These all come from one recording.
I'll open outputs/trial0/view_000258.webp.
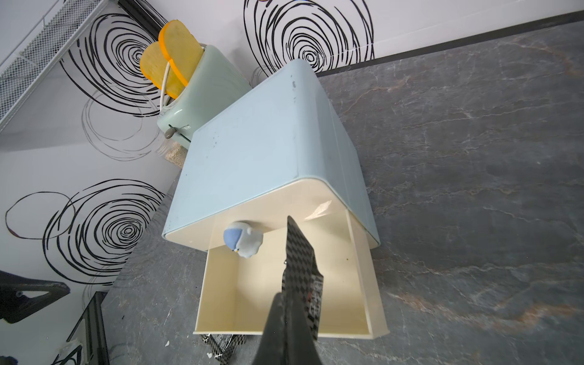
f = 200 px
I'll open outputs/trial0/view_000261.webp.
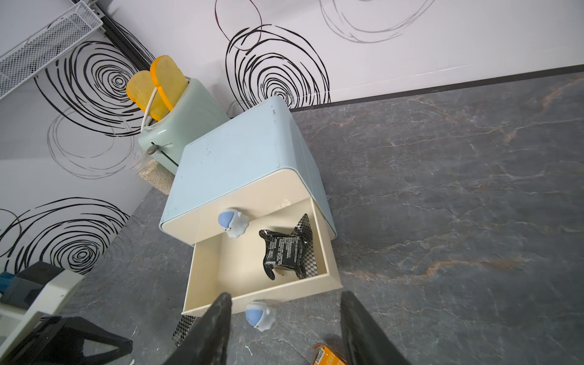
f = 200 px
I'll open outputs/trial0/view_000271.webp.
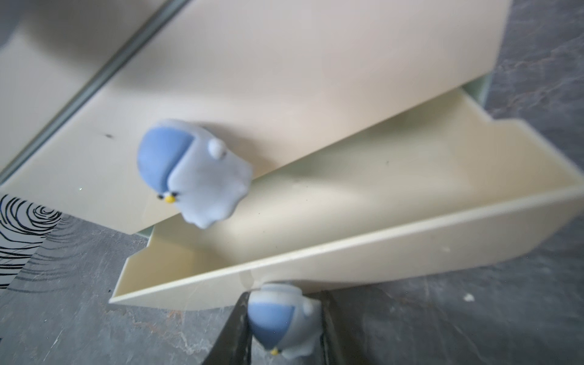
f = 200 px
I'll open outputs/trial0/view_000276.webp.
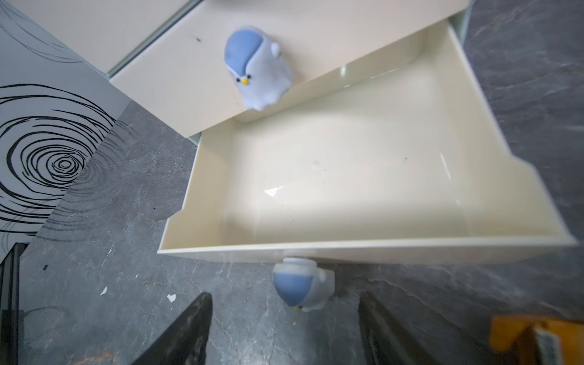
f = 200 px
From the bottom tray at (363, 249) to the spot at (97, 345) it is 270 mm.
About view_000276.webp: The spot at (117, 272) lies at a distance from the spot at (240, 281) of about 178 mm.
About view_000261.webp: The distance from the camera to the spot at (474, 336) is 189 mm.
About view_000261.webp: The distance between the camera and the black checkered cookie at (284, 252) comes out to 239 mm.
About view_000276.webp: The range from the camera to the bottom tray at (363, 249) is 75 mm.
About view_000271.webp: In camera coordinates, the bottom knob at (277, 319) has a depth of 71 mm.
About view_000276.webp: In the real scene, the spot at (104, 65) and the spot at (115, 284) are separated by 216 mm, point to point.
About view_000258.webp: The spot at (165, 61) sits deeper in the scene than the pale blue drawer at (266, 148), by 292 mm.
